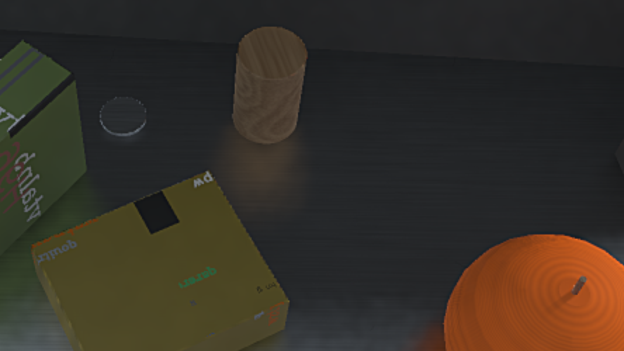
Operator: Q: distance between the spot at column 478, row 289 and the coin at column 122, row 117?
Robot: Best guess: 195 millimetres.
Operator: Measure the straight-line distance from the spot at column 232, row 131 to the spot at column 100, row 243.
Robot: That's roughly 101 millimetres.
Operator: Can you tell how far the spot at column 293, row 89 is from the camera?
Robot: It's about 494 millimetres away.
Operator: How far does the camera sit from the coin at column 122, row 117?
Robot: It's about 521 millimetres away.
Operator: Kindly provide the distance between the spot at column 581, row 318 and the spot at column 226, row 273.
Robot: Estimated: 139 millimetres.
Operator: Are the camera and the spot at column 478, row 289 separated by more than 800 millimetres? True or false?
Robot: false
